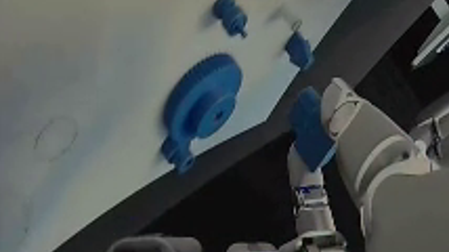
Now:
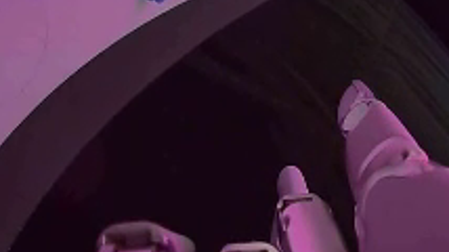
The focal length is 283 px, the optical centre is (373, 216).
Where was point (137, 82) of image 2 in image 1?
[146, 216]
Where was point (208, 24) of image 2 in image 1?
[236, 153]
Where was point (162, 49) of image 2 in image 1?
[180, 184]
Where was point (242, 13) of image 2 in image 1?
[273, 137]
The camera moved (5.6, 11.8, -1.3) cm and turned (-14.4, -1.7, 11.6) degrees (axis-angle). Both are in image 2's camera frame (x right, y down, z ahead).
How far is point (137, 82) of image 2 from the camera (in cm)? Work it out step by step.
Match in image 1: (146, 216)
Lens distortion: too large to triangulate
Depth ≈ 26.3 cm
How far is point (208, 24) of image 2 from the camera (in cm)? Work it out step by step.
Match in image 1: (236, 153)
Lens distortion: too large to triangulate
Depth ≈ 35.5 cm
